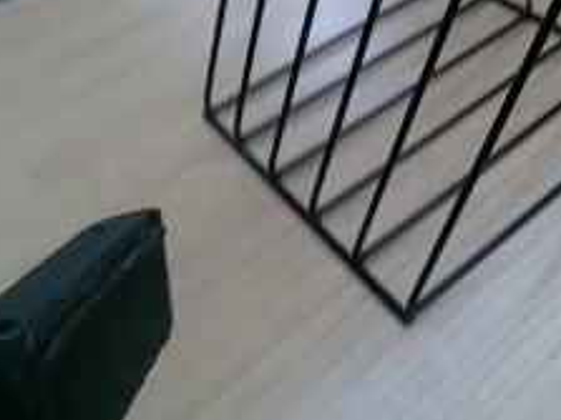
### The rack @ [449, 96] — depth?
about 28.1 cm

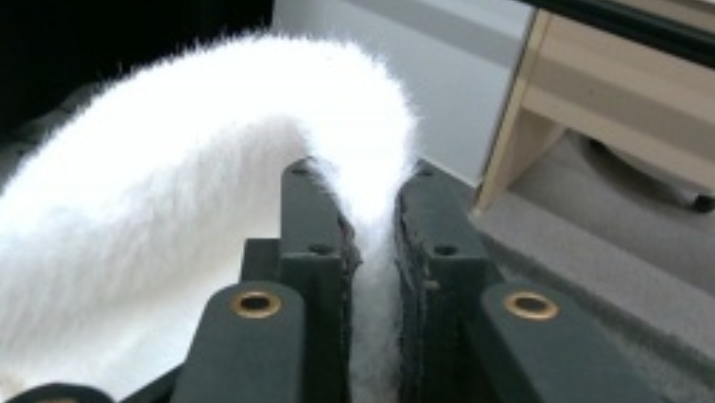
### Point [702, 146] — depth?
about 125.9 cm

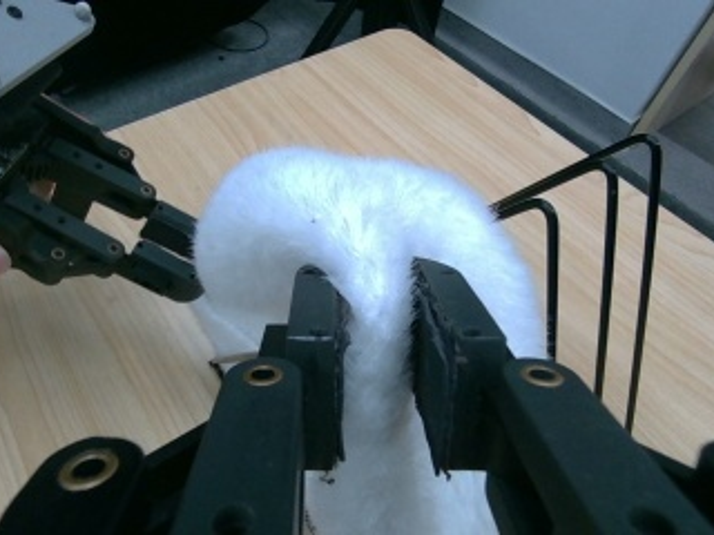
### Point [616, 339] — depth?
about 33.3 cm

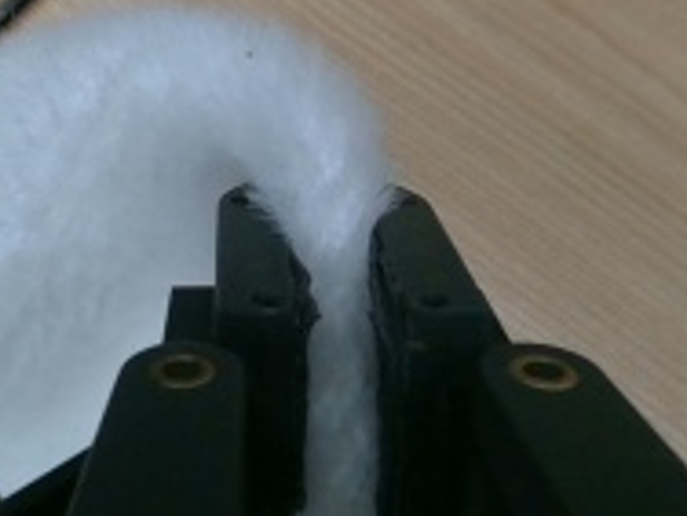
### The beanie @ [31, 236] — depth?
about 15.9 cm

